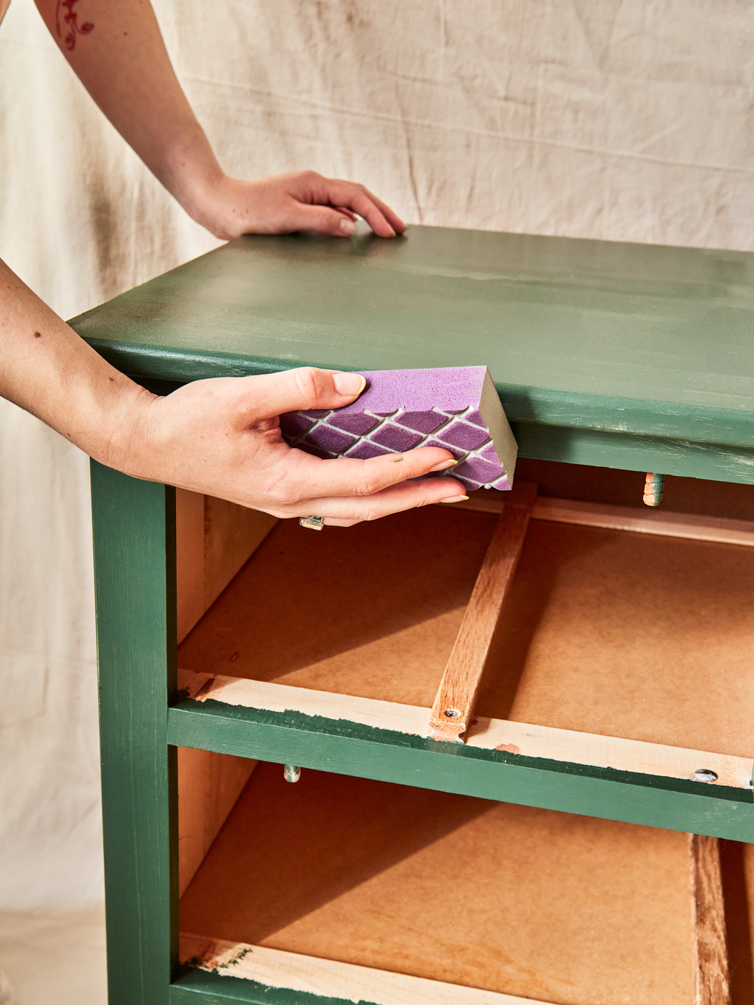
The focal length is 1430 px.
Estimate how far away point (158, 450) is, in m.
0.710
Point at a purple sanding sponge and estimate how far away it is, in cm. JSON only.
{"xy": [417, 423], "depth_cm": 68.1}
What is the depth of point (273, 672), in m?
0.843
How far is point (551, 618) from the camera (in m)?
0.916
